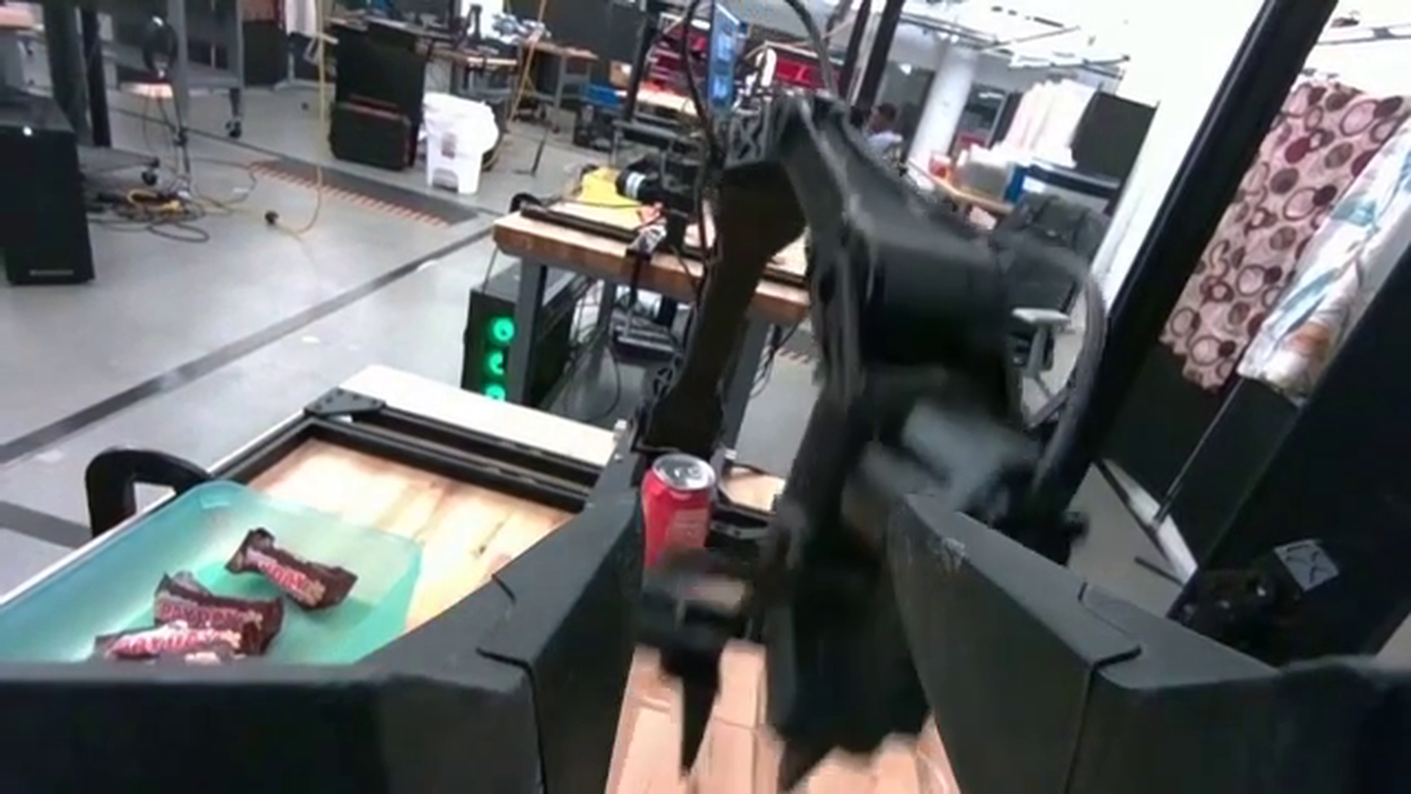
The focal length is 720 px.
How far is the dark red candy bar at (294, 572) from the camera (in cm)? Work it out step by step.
Physical size ≈ 9.0 cm
Edge pixels: (241, 547), (346, 598)
Apparent size = √((346 - 241)² + (598 - 547)²) = 117 px
Distance from the camera = focal length · physical size / apparent size = 720 · 9.0 / 117 = 55.4 cm
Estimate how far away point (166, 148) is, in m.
4.320
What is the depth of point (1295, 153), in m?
2.949
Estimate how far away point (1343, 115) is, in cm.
278.6
